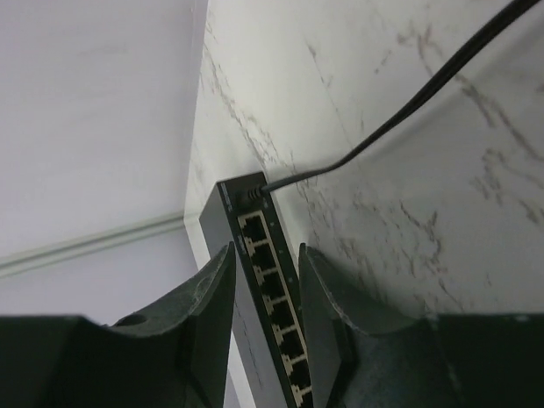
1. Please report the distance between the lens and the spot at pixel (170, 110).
12.6 in
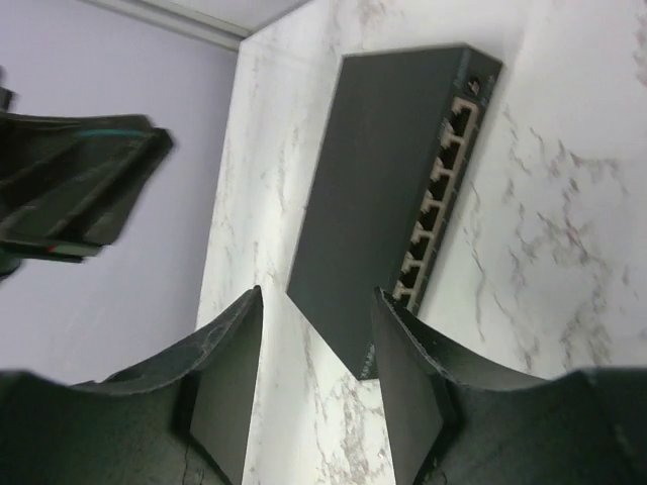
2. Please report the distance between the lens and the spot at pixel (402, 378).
3.8 in
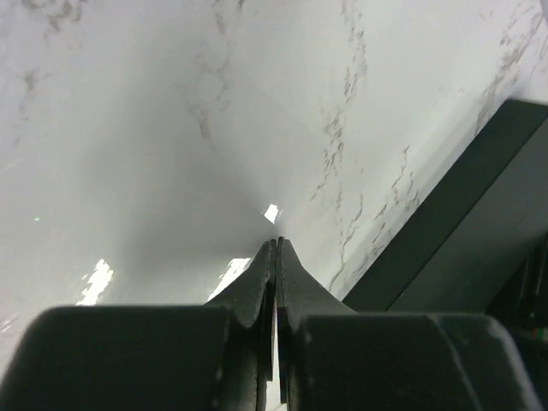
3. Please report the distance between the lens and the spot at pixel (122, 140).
4.2 in
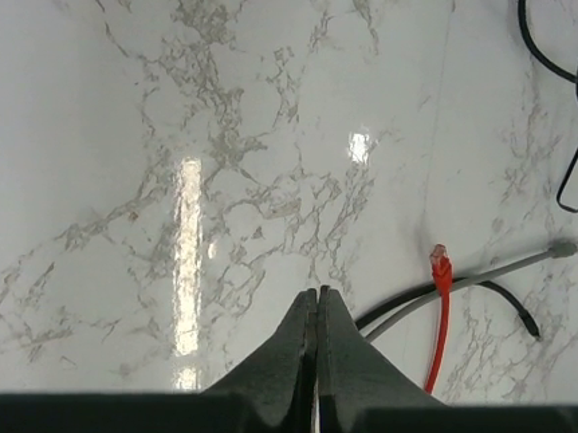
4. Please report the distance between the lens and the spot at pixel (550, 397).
20.3 in
